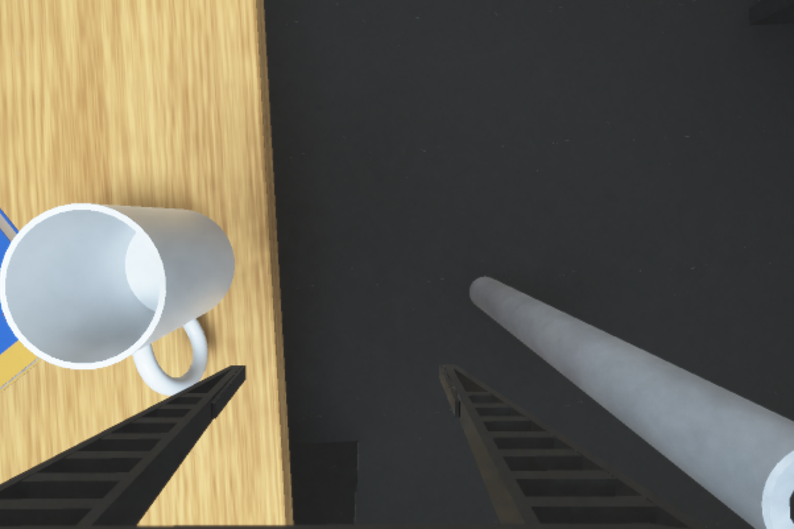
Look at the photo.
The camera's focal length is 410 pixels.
The range from the camera to the mug seen at <111, 285> is 28.7 centimetres.
Measured sideways from the fingers, the position of the mug seen at <111, 285> is 17.3 centimetres left.
Measured at the fingertips, my distance to pixel <249, 418> is 22.2 centimetres.
To face pixel <0, 91> head-on, the hand should translate 27.1 centimetres left and 14.3 centimetres up.
The approach-axis offset between the TCP and pixel <0, 91> is 18.0 centimetres.
I need to move sideways to line up with pixel <29, 354>, and the move is 23.9 centimetres left.
Looking down the gripper's axis, the fingertips are behind pixel <29, 354> by 16.2 centimetres.
